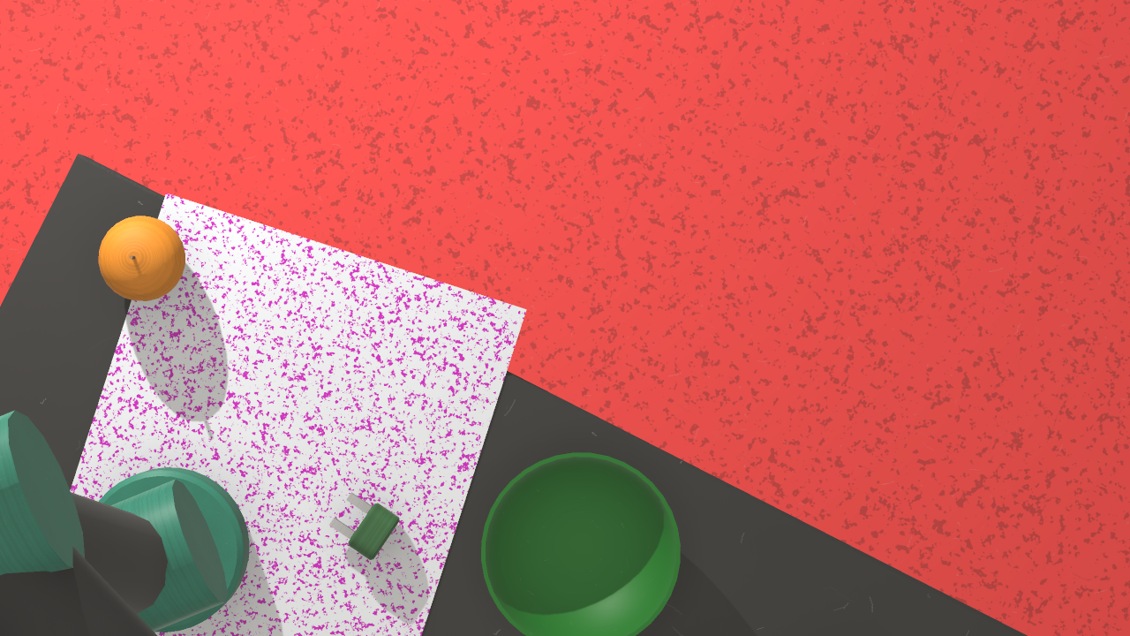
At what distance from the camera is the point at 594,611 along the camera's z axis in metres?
1.51

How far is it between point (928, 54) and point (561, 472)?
896 mm

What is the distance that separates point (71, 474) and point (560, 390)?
0.77 meters

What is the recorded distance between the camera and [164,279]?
148.0 cm

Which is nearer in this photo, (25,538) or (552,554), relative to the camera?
(25,538)

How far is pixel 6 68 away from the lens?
2.21 m

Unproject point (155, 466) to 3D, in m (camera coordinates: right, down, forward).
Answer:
(-0.299, 0.109, 1.526)

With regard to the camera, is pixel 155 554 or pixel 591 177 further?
pixel 591 177

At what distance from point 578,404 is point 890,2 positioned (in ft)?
1.77

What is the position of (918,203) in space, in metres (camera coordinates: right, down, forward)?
(0.375, -0.121, 2.212)

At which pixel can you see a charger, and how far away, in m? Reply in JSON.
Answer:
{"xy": [368, 527], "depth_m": 1.502}

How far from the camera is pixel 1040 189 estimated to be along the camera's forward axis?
7.257 ft

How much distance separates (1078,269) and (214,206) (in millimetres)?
918

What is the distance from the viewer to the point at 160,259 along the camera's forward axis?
4.836ft

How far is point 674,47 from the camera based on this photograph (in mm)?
2212

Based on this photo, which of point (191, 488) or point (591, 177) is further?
point (591, 177)

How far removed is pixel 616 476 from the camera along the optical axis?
150.3 cm

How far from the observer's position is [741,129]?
2.21m
